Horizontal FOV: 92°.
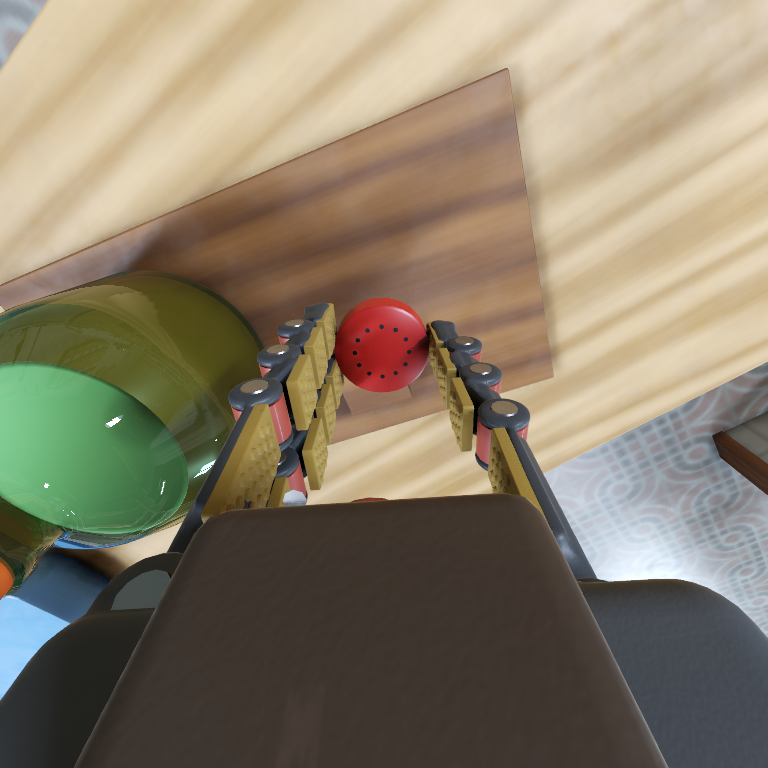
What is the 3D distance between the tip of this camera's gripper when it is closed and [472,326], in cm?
20.2

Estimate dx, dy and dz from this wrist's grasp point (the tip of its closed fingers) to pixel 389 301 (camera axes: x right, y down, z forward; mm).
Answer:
(3, -27, 4)

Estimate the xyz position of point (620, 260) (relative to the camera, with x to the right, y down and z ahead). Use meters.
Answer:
(0.212, -0.111, 0.332)

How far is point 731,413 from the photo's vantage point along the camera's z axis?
145.3 cm

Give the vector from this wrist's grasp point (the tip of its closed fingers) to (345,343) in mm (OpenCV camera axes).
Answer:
(-18, -8, 6)

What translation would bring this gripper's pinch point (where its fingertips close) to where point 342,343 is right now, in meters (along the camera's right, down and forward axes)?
(-0.019, -0.008, 0.006)

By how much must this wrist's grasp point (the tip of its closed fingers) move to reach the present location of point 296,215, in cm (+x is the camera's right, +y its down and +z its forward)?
(-7.0, -12.5, 13.0)

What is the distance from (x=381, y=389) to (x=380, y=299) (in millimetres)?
44

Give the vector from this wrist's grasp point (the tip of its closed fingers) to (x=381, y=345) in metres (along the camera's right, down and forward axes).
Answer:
(-0.001, -0.007, 0.007)

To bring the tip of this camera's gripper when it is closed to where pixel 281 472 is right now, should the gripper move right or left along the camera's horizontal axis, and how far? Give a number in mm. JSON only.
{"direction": "left", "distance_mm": 31}

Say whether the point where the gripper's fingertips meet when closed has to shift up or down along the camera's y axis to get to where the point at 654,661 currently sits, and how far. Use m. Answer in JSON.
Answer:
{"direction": "down", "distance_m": 0.040}

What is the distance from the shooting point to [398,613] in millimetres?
25

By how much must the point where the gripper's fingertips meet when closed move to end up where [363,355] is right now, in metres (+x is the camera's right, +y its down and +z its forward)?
(-0.010, -0.003, 0.009)

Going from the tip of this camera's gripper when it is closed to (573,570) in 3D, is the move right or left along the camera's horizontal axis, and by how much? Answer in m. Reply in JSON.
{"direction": "right", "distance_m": 0.036}

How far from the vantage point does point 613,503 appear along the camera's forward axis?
5.514 feet

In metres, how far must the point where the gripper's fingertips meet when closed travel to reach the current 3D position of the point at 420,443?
0.274

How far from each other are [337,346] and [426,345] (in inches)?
1.66

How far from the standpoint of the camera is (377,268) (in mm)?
320

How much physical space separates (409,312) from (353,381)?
44 millimetres

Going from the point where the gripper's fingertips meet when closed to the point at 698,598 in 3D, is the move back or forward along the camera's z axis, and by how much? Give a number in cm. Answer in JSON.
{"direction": "back", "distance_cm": 12.4}
